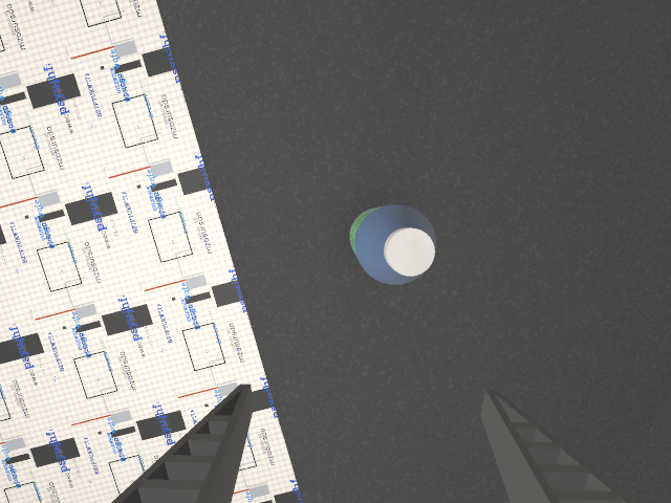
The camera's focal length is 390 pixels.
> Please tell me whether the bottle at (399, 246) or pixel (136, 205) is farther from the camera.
Pixel (136, 205)
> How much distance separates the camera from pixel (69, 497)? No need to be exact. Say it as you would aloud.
One hundred thirty centimetres
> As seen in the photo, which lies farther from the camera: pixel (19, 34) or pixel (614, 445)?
Pixel (19, 34)
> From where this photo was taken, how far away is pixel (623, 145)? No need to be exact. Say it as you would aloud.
Forty-two centimetres
